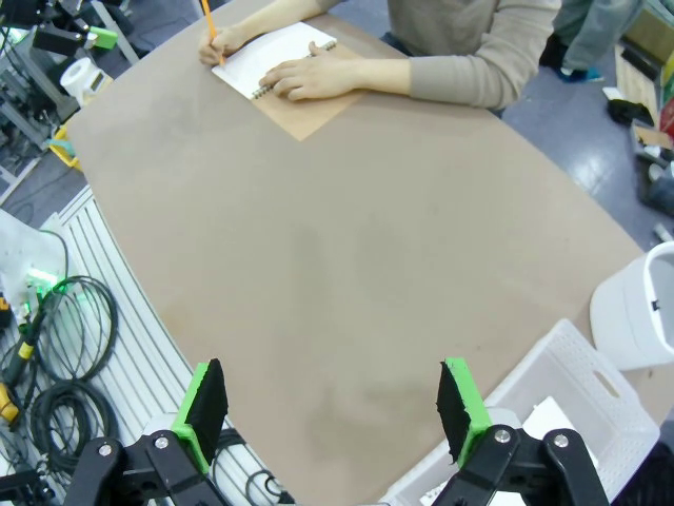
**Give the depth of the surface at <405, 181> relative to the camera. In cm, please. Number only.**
53.3

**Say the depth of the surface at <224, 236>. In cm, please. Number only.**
53.3

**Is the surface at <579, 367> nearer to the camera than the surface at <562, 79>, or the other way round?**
surface at <579, 367>

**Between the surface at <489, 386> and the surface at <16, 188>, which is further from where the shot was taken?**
surface at <16, 188>

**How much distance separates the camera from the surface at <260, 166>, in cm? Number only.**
56.8

